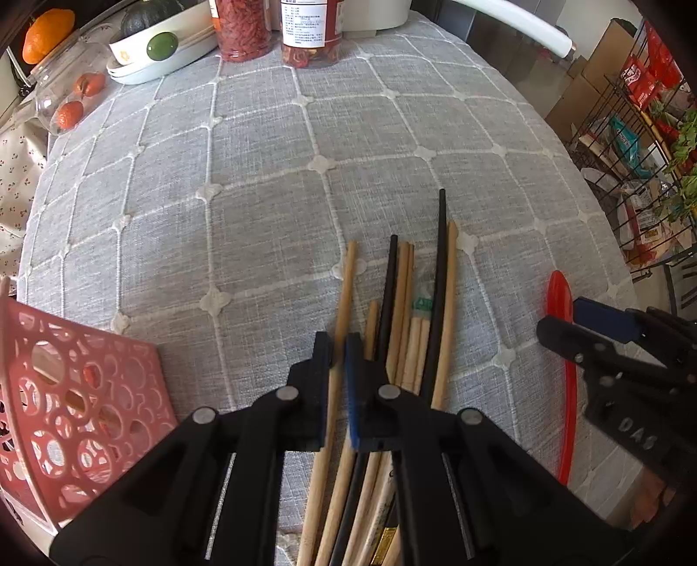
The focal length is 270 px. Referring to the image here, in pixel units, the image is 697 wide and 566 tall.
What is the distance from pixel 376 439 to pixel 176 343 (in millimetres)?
113

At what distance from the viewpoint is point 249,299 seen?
13.0 cm

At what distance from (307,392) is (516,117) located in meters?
0.289

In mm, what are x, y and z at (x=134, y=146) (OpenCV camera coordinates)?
(-172, -108, 160)

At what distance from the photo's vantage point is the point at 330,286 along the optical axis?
0.134 metres

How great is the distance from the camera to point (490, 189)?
0.157m

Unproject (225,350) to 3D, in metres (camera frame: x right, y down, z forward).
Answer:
(-0.055, 0.038, 0.121)

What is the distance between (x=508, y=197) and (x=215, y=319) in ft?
0.660

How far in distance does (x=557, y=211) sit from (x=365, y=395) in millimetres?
205

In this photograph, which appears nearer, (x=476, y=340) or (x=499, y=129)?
(x=476, y=340)

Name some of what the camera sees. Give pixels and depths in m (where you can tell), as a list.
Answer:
- pink basket (78,405)
- grey checked tablecloth (261,196): 0.148 m

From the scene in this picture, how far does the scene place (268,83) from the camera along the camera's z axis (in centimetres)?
18.3

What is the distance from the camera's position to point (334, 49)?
18.0 cm

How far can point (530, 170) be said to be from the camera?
0.544 feet

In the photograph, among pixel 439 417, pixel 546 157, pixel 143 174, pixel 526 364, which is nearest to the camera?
pixel 439 417

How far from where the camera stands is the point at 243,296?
0.427ft

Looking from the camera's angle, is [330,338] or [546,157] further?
[546,157]

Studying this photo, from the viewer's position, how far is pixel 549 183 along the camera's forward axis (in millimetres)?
163
